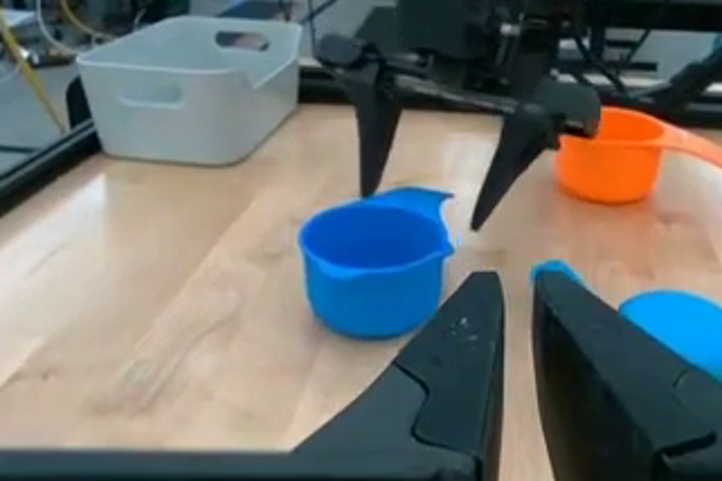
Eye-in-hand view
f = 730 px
Operator: If the arm adds an item to the left end of the row formed by the blue measuring cup seen at (376,246) and the light blue cup seen at (680,318), which one does it go next to, the blue measuring cup seen at (376,246) or the light blue cup seen at (680,318)?
Robot: The blue measuring cup
Operator: Which way would a fan aimed from the blue measuring cup seen at (376,246) at the light blue cup seen at (680,318) push the air, right or left as seen by the camera?
Robot: Right
Operator: On which side of the orange cup seen at (610,162), right or left as the camera sees it, should a brace go so it doesn't tip when the gripper pushes it sideways?
Robot: Right
Operator: Plotting raw top-origin pixel (x, y) centers on a standard y-up chart, which point sits nearer the chart's bottom, the orange cup seen at (610,162) or the light blue cup seen at (680,318)?
Robot: The orange cup
Operator: First claim: the light blue cup seen at (680,318) is nearer the camera than the orange cup seen at (610,162). Second claim: the orange cup seen at (610,162) is nearer the camera than the light blue cup seen at (680,318). Which is true, the first claim or the second claim?
Robot: The first claim
Operator: If the light blue cup seen at (680,318) were moved to exactly where the orange cup seen at (610,162) is, would it look bigger in the photo?
Robot: No
